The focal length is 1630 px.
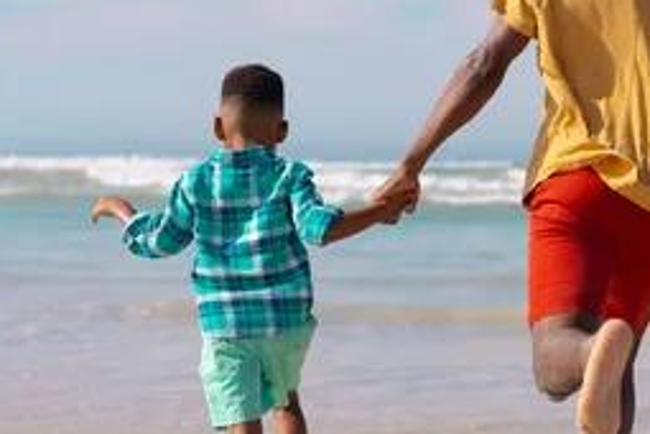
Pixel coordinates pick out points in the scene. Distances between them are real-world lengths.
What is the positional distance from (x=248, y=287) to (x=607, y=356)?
1092 millimetres

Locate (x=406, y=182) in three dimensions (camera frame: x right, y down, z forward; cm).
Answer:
(21, -9, 419)

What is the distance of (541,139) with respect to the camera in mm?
4254

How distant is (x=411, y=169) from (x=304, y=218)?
1.01 feet

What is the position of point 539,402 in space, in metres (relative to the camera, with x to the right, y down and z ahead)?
(1.04, 0.90, 7.91)

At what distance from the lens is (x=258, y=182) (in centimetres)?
434

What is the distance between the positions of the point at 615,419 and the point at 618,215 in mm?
614

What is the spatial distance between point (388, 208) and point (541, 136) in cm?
44

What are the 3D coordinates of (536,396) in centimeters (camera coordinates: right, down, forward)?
(105, 89, 808)

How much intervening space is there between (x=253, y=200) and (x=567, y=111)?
861 millimetres

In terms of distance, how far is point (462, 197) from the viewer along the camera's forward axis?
92.2 feet

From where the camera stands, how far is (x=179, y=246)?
4.41 metres

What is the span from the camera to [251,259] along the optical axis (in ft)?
14.3

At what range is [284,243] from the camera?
4.35m

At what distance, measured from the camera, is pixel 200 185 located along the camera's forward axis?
436 cm

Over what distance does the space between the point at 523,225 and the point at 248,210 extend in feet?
60.9

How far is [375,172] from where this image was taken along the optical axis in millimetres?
34777

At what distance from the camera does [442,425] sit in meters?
7.33
